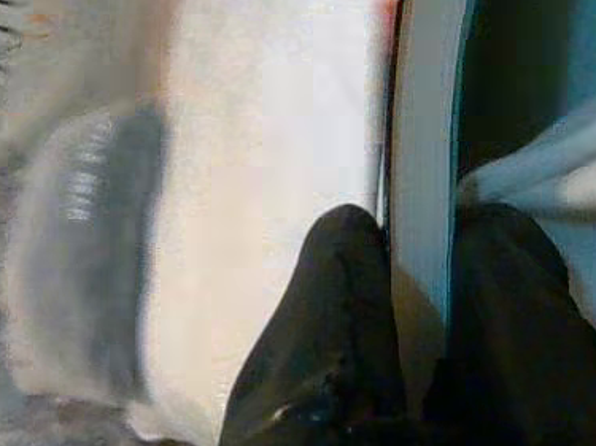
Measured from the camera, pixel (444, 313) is 2.9 inches away.
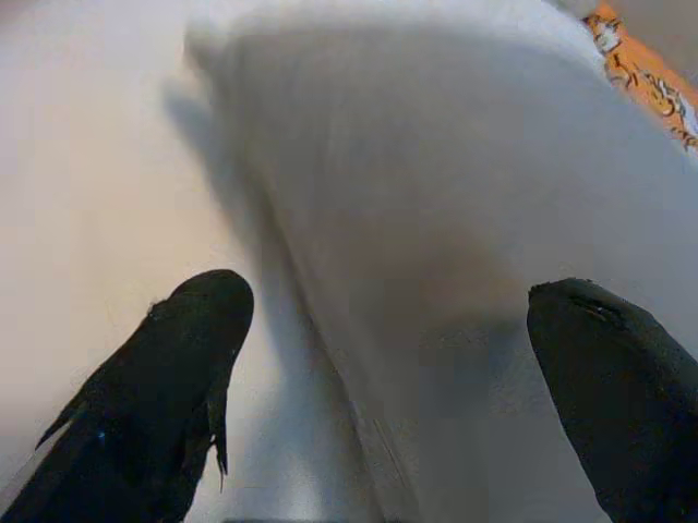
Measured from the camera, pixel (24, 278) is 6.7 inches away.
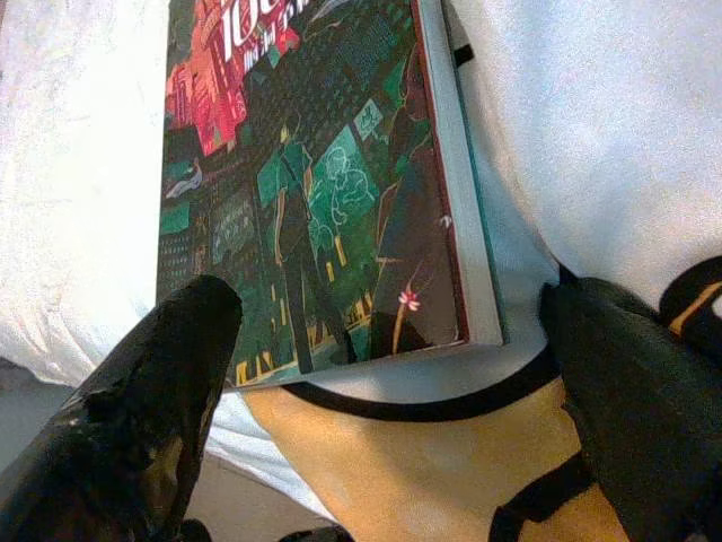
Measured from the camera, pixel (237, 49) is 6.9 inches away.
